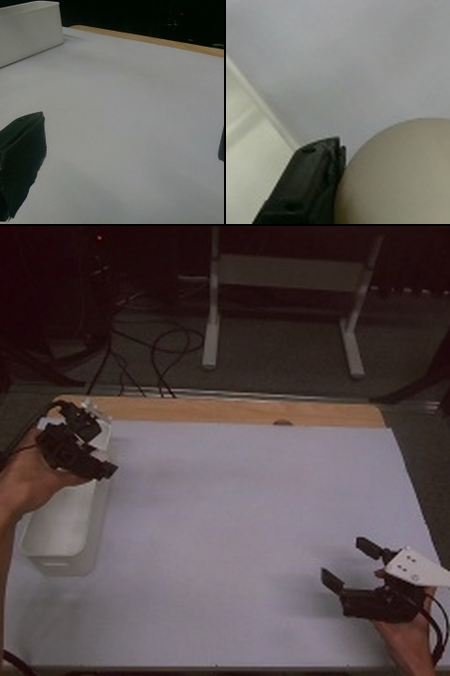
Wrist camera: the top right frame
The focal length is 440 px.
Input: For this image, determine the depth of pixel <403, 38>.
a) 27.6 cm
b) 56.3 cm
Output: a
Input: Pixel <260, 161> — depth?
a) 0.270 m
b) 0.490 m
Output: a
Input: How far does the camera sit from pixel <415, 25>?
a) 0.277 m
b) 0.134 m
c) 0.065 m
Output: a
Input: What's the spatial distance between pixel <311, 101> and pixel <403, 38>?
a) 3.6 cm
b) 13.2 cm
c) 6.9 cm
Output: c
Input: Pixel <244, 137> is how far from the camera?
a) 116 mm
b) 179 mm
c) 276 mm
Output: c
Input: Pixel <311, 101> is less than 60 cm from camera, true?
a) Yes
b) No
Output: a
